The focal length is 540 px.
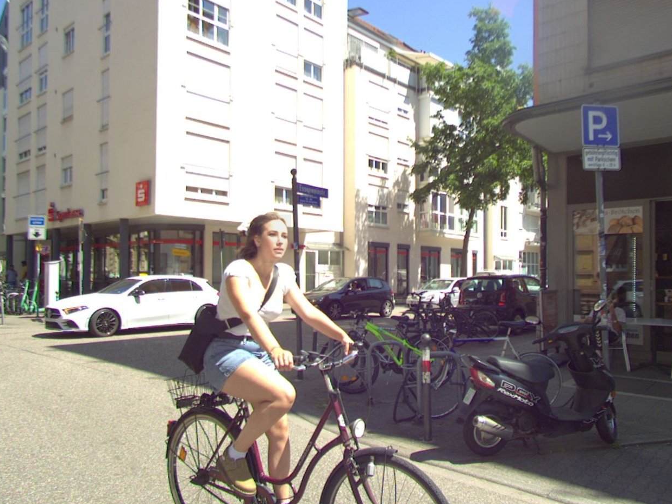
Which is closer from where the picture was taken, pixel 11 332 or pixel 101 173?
pixel 11 332

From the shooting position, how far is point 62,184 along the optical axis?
23.6 metres

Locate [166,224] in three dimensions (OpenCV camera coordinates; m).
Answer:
(-6.70, -1.05, 21.70)

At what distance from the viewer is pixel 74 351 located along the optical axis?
10.3 m

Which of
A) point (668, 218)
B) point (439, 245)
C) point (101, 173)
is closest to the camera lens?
point (668, 218)

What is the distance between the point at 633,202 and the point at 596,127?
1.41 m

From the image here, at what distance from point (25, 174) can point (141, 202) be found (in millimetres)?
12096

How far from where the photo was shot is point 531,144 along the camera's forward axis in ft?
82.9

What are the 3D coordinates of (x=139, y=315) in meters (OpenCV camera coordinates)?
(-4.59, 1.45, 12.82)

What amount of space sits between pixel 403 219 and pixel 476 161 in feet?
17.0

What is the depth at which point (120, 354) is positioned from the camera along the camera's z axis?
10013mm

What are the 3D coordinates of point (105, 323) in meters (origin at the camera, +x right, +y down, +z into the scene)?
(-5.14, 1.56, 12.26)

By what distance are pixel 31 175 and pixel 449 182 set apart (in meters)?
20.7

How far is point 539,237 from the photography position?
143 feet

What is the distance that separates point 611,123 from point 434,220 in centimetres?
2445

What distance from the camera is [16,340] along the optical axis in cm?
1228

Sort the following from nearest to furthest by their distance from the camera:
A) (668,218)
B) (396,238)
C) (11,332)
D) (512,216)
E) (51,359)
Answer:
(668,218)
(51,359)
(11,332)
(396,238)
(512,216)

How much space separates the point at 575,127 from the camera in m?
7.90

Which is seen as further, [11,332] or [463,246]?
[463,246]

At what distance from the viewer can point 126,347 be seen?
10.9 meters

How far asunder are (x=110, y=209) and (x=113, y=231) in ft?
12.3

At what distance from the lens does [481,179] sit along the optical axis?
2940cm

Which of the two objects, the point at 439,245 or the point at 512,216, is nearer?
the point at 439,245
